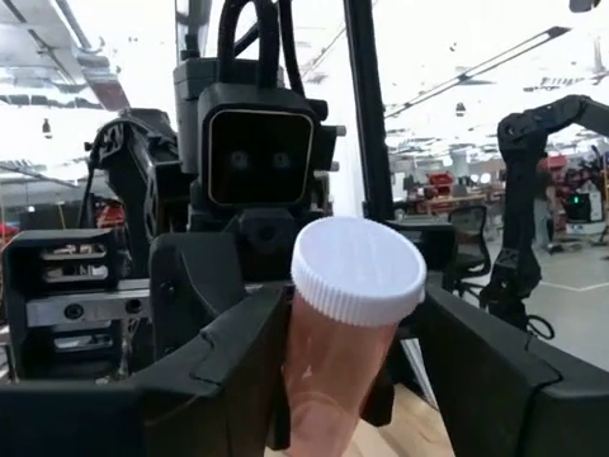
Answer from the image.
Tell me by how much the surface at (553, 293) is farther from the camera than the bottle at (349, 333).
12.0 feet.
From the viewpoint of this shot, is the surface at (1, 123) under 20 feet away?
Yes.
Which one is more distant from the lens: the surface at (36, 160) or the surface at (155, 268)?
The surface at (36, 160).
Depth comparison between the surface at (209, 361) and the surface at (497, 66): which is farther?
The surface at (497, 66).
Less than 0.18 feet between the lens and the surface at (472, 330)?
No.
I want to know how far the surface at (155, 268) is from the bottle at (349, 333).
0.3 feet.
